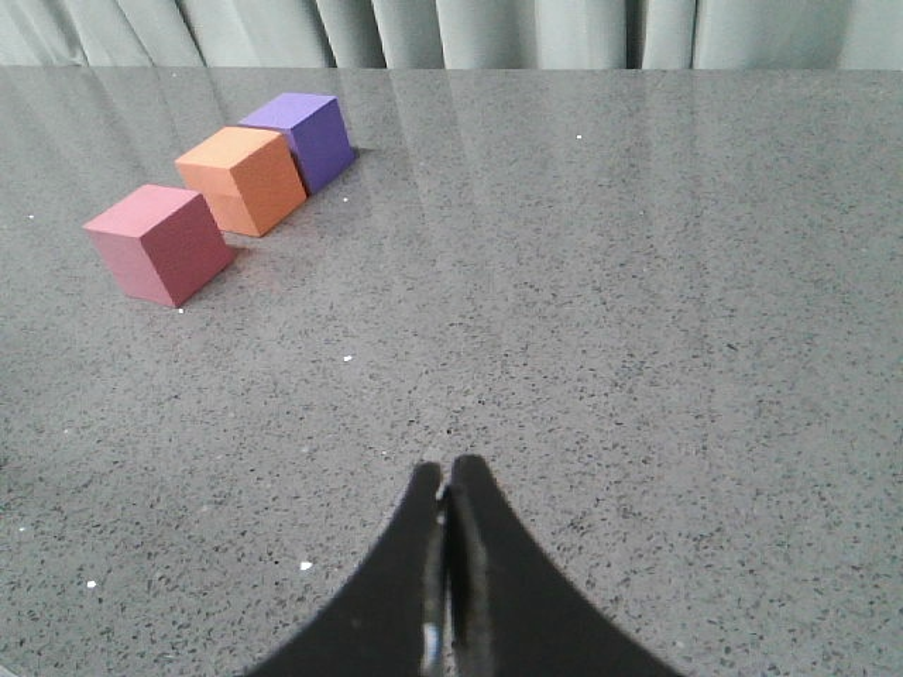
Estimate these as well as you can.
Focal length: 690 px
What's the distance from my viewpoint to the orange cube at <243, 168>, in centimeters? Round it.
Around 52cm.

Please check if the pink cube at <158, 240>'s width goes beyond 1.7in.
Yes.

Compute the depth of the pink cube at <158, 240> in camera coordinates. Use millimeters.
Around 464mm.

